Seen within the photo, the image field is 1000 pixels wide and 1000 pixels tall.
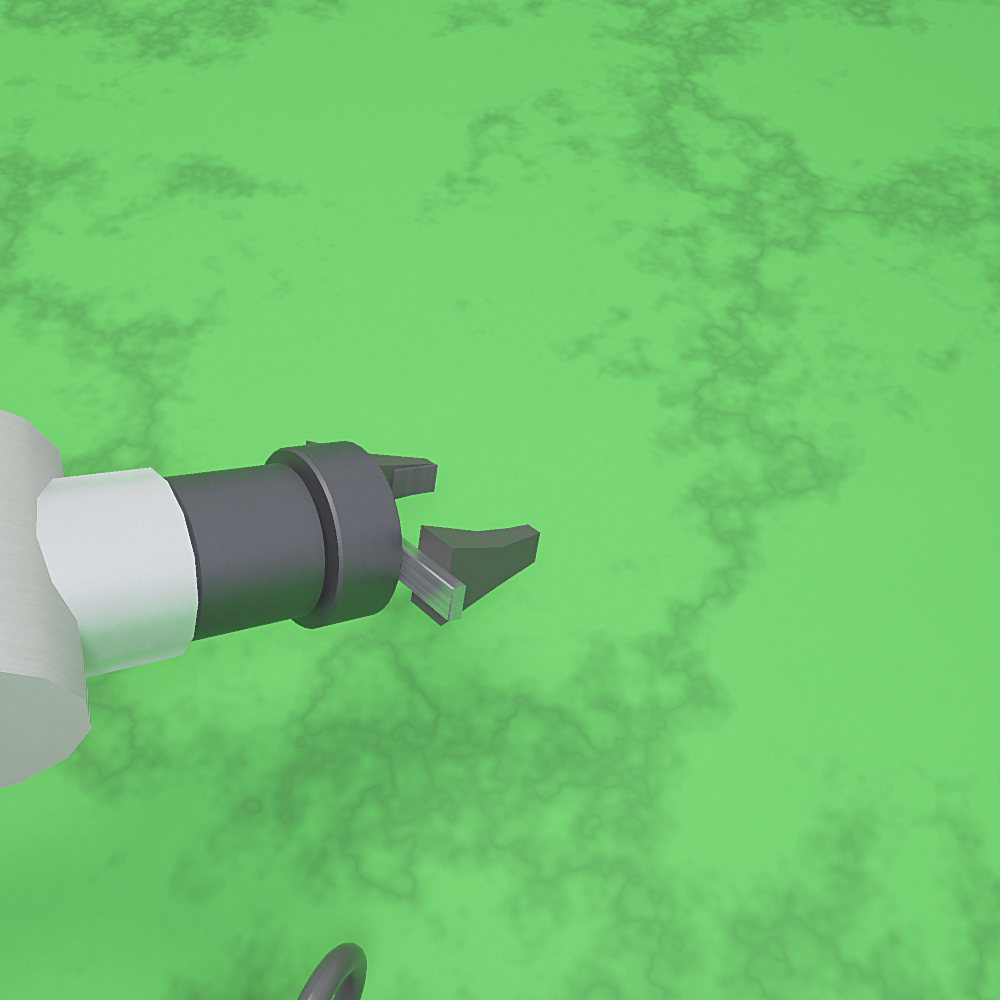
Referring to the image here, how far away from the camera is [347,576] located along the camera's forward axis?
1.142 ft

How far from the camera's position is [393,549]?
358mm

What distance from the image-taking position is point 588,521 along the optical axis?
538mm

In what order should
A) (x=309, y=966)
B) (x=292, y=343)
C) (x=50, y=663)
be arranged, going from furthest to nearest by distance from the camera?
1. (x=292, y=343)
2. (x=309, y=966)
3. (x=50, y=663)

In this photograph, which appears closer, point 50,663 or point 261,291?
point 50,663

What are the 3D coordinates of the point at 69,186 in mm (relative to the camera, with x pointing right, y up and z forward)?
(-289, 211, 677)

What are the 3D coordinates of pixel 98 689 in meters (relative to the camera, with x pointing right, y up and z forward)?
(-0.191, -0.090, 0.480)

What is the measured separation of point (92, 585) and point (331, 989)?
15.2 centimetres

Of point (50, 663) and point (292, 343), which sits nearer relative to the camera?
point (50, 663)

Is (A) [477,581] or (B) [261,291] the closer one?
(A) [477,581]

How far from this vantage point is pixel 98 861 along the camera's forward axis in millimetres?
436

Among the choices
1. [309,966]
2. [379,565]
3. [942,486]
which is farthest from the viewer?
[942,486]

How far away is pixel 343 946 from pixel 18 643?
15.9cm

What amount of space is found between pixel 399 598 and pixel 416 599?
142mm

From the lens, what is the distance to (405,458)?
1.446ft

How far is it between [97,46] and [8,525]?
2.037 feet

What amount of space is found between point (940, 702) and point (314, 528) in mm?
321

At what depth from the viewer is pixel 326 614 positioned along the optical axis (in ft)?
1.17

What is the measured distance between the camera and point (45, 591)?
0.924ft

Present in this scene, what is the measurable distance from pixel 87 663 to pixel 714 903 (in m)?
0.28

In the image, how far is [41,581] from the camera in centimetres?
28.2

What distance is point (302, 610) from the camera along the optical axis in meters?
0.35

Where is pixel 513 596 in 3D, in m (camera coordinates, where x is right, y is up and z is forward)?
(0.007, -0.049, 0.512)
